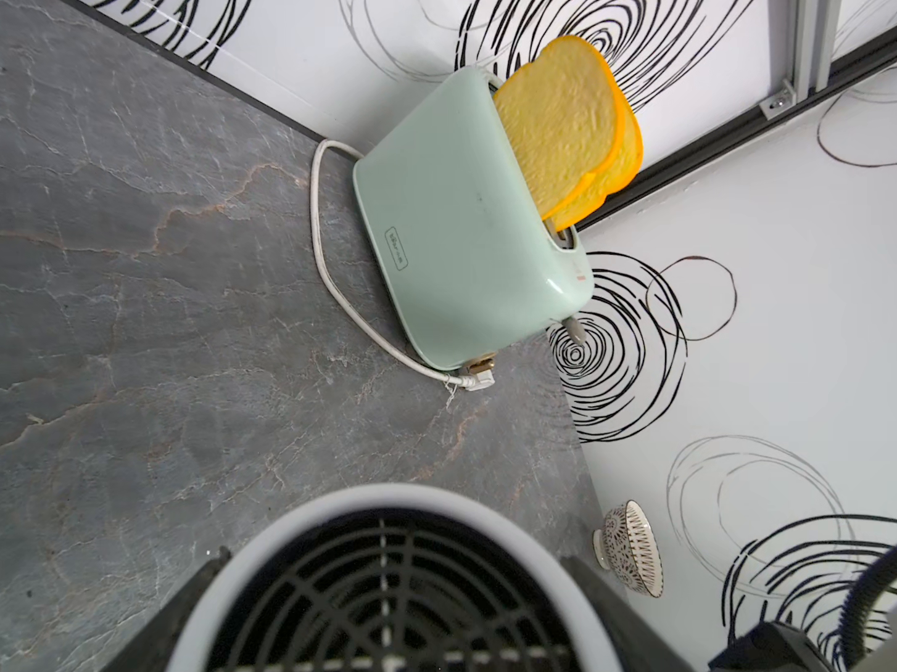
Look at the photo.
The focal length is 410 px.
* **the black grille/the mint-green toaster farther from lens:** mint-green toaster
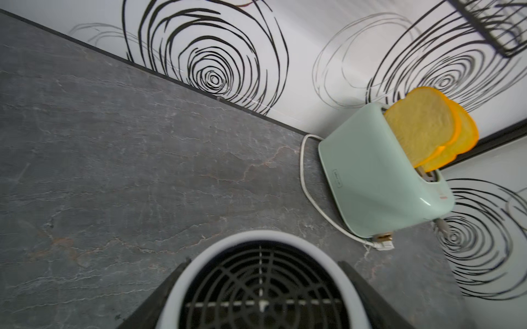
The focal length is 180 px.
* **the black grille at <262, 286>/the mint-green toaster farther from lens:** mint-green toaster
